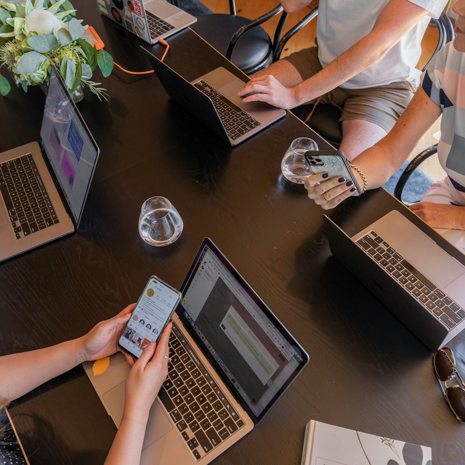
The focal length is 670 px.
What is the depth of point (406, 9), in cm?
155.3
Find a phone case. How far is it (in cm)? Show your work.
Position in the image: (332, 165)
Endpoints: (307, 151), (361, 189)
Apparent size = sqrt((361 - 307)**2 + (189 - 151)**2) = 66 px
True size ~ 12.4 cm
Depth = focal length * true size / apparent size = 670 * 12.4 / 66 = 125.9 cm
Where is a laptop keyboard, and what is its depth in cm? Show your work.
Position in the image: (196, 400)
Endpoints: (173, 324), (215, 446)
Apparent size = sqrt((215 - 173)**2 + (446 - 324)**2) = 129 px
True size ~ 21.7 cm
Depth = focal length * true size / apparent size = 670 * 21.7 / 129 = 112.7 cm
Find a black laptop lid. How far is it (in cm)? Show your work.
Position in the image: (239, 332)
Endpoints: (195, 257), (276, 399)
Apparent size = sqrt((276 - 195)**2 + (399 - 257)**2) = 163 px
True size ~ 26.7 cm
Depth = focal length * true size / apparent size = 670 * 26.7 / 163 = 109.7 cm
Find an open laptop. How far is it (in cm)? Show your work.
Position in the image: (216, 102)
Endpoints: (141, 47), (265, 127)
Apparent size = sqrt((265 - 141)**2 + (127 - 47)**2) = 148 px
True size ~ 33.8 cm
Depth = focal length * true size / apparent size = 670 * 33.8 / 148 = 153.0 cm
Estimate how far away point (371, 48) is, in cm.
161.1
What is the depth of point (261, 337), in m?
1.042
